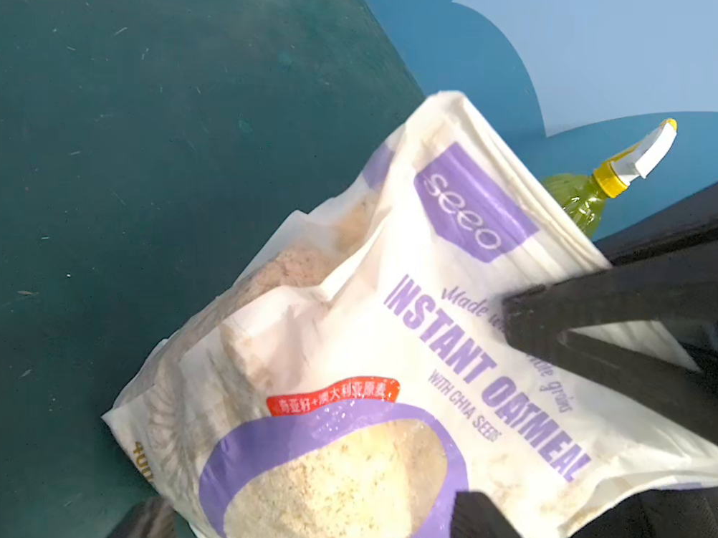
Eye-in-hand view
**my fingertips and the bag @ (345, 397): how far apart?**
1.6 in.

